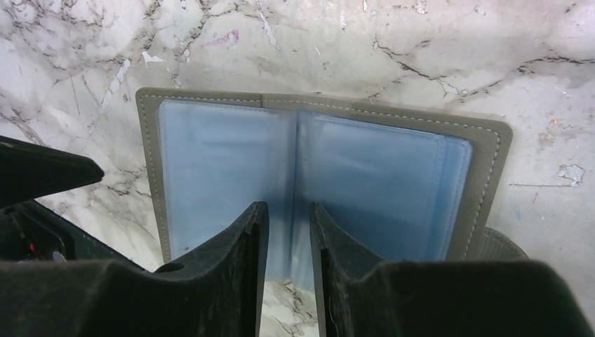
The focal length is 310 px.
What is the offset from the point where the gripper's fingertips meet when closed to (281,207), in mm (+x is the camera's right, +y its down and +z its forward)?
(-4, 0, 3)

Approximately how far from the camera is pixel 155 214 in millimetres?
227

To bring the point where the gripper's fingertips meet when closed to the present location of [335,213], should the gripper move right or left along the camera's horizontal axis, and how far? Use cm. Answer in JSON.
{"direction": "right", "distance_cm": 2.2}

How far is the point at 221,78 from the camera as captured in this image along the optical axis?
161mm

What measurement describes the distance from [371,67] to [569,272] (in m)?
0.10

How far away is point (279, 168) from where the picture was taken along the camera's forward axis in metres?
0.14

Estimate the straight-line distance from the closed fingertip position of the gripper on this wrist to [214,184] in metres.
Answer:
0.04

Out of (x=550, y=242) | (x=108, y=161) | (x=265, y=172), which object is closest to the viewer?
(x=550, y=242)

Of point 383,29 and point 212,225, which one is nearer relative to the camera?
point 383,29

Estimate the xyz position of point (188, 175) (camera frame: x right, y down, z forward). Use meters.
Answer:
(-0.058, 0.003, 0.158)

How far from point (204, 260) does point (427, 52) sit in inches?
4.06

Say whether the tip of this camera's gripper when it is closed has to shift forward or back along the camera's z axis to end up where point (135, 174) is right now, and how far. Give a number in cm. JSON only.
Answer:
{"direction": "forward", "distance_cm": 7.7}

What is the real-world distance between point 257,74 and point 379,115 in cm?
6.3

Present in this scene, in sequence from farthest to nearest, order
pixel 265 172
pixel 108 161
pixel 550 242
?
1. pixel 108 161
2. pixel 265 172
3. pixel 550 242

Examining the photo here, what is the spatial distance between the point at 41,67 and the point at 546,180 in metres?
0.34

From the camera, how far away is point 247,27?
144mm

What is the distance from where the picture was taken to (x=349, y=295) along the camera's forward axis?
0.04 metres

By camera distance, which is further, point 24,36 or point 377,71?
point 24,36

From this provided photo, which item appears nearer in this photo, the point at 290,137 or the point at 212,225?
the point at 290,137

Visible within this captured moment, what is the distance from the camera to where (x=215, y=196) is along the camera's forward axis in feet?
0.52

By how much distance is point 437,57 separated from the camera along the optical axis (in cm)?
11.0

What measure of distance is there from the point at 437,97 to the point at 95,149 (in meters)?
0.25

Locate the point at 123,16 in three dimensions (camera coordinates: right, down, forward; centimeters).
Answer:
(-10.8, -9.4, 18.4)

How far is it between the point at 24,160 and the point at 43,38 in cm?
16.3

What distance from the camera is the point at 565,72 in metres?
0.09

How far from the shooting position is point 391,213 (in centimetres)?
12.8

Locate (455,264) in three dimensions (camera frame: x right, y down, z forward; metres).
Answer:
(0.017, 0.010, 0.033)
